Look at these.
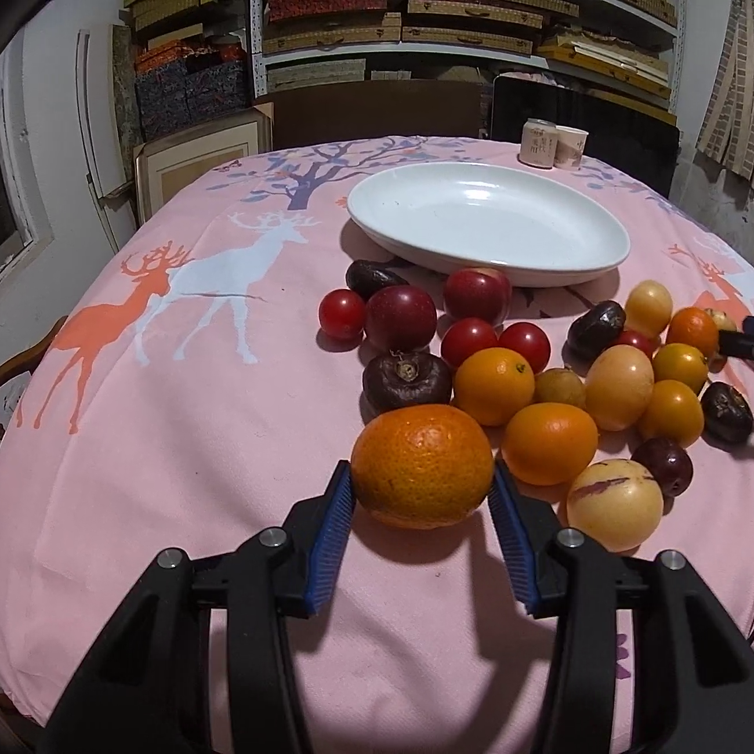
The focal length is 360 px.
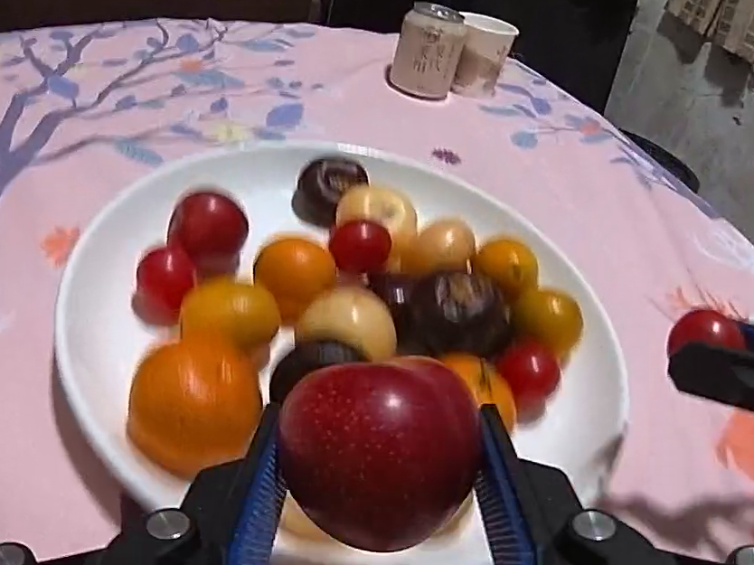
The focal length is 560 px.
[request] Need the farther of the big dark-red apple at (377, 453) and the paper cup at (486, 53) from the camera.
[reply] paper cup
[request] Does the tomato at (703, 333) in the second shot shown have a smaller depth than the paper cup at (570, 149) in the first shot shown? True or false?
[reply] True.
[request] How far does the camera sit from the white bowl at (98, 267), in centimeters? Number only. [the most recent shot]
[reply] 22.2
